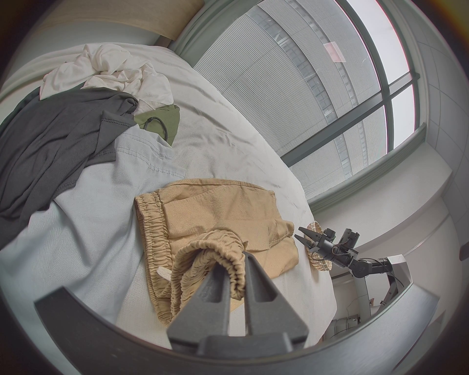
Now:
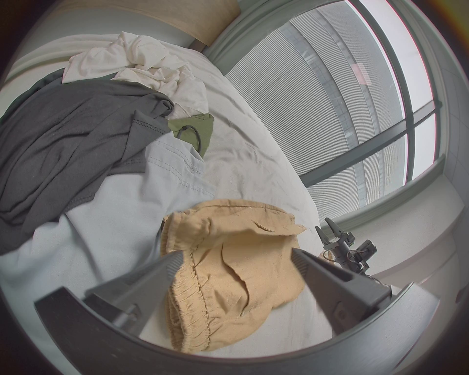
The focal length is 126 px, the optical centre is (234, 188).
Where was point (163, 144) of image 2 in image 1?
[130, 135]
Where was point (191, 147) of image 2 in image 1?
[157, 136]
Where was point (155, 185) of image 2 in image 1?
[125, 170]
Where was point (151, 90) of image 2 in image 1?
[116, 91]
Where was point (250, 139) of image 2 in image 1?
[221, 124]
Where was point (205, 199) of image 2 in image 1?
[174, 180]
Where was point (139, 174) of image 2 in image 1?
[111, 162]
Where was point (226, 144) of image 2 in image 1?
[195, 131]
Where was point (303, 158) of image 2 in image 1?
[285, 140]
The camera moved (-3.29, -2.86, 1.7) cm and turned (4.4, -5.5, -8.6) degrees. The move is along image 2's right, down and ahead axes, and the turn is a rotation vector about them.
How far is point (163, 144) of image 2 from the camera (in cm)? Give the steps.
Match in image 1: (130, 135)
Lens distortion: too large to triangulate
Estimated depth ~ 14.2 cm
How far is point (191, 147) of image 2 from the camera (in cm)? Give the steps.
Match in image 1: (157, 136)
Lens distortion: too large to triangulate
Estimated depth ~ 20.5 cm
